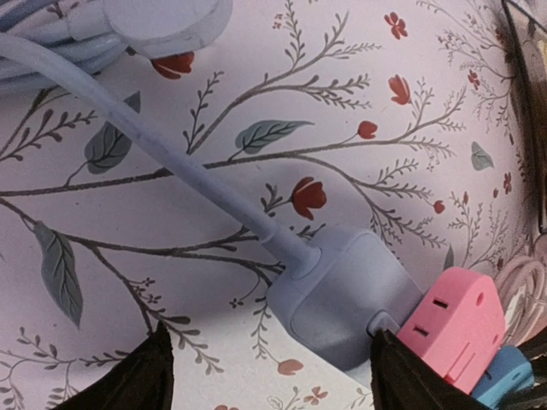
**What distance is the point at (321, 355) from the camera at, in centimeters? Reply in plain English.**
Somewhere near 8.6 cm.

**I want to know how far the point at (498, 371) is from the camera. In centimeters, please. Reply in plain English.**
The point at (498, 371) sits about 9.7 cm away.

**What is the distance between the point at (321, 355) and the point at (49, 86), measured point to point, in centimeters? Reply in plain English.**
Around 13.4 cm, point to point.

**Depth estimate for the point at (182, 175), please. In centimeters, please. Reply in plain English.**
About 9.7 cm.

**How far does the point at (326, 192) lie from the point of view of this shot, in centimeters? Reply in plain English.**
11.6 cm from the camera.

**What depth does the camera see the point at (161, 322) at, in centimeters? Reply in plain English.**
The camera is 9.6 cm from the point at (161, 322).

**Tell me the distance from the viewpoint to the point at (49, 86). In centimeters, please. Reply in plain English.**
Depth: 7.9 cm.

